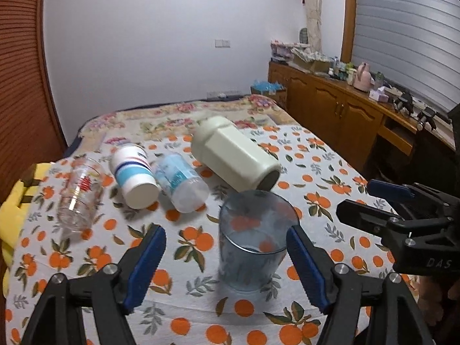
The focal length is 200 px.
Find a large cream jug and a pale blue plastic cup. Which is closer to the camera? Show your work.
Large cream jug: at (237, 157), depth ≈ 28.3 cm
Pale blue plastic cup: at (180, 183), depth ≈ 25.6 cm
Comparison: 25.6 < 28.3
Closer: pale blue plastic cup
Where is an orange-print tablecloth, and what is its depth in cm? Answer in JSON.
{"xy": [195, 305], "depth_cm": 18.1}
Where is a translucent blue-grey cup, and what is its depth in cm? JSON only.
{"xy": [255, 239], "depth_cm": 14.6}
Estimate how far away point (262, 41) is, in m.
1.961
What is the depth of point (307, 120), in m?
1.786
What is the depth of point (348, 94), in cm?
125.4
